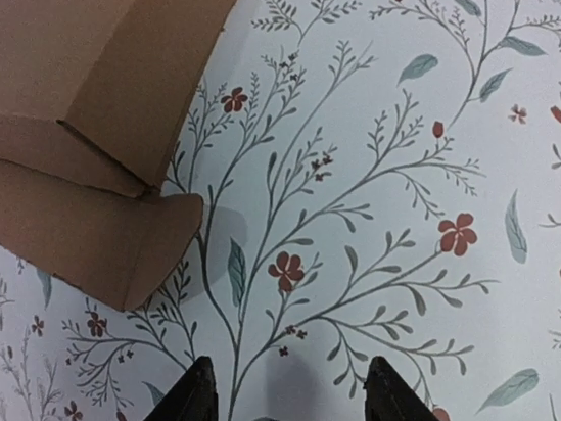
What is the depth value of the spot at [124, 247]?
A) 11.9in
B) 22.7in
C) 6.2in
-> C
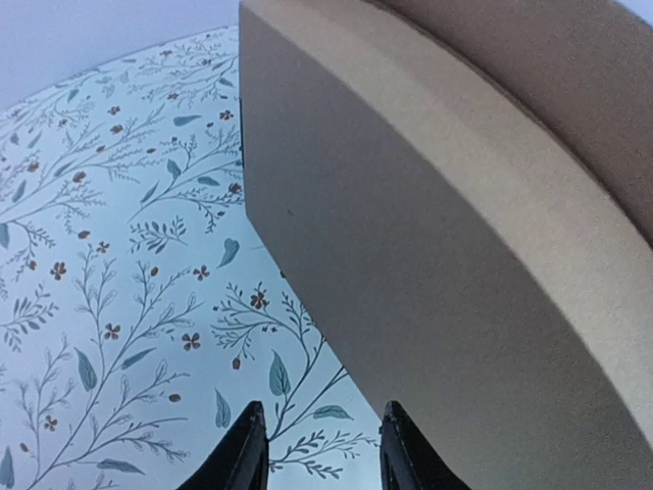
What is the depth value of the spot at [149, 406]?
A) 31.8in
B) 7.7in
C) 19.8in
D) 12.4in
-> B
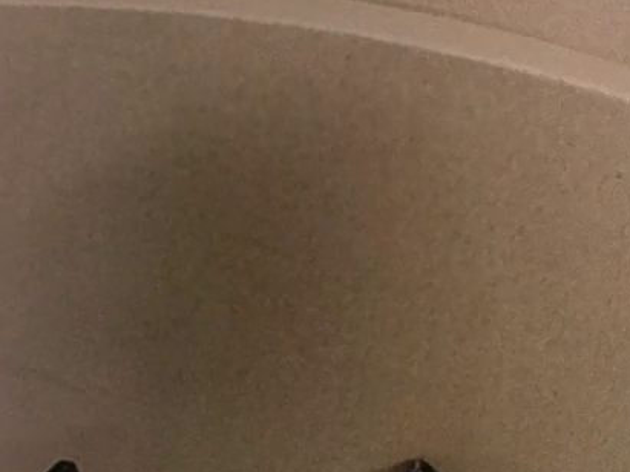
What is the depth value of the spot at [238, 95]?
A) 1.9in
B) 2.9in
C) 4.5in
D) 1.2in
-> B
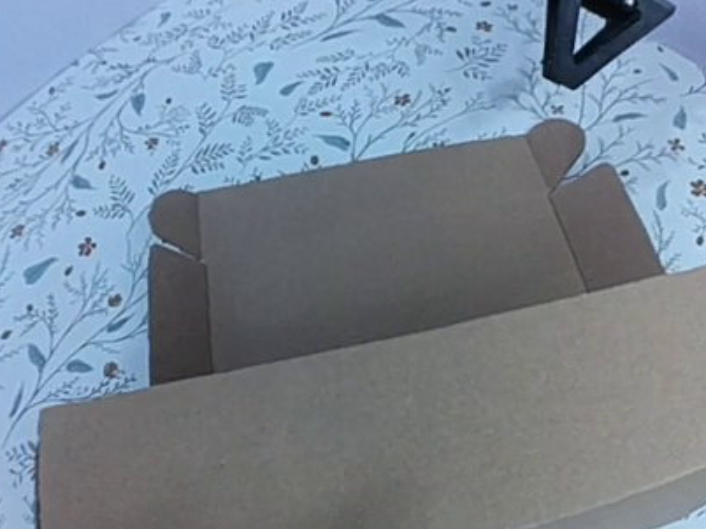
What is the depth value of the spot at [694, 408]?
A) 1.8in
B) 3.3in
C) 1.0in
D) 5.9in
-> D
